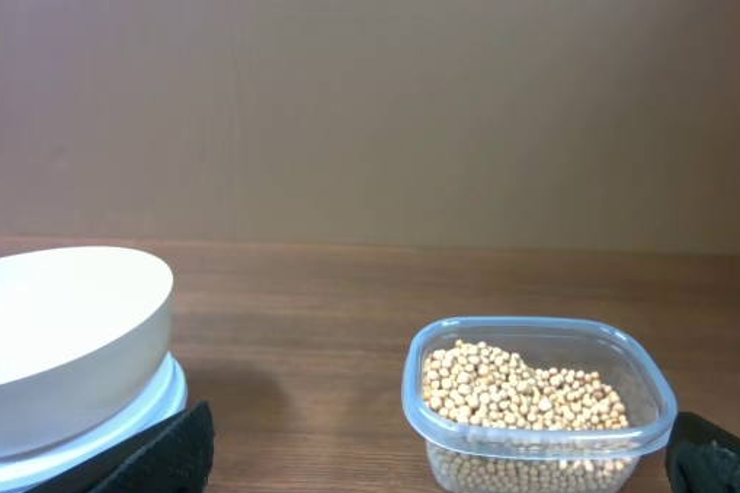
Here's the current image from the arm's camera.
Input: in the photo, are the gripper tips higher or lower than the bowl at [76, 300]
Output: lower
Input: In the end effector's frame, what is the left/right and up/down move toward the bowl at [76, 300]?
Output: left 28.0 cm, down 10.3 cm
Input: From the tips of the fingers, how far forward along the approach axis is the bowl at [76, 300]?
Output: 23.7 cm
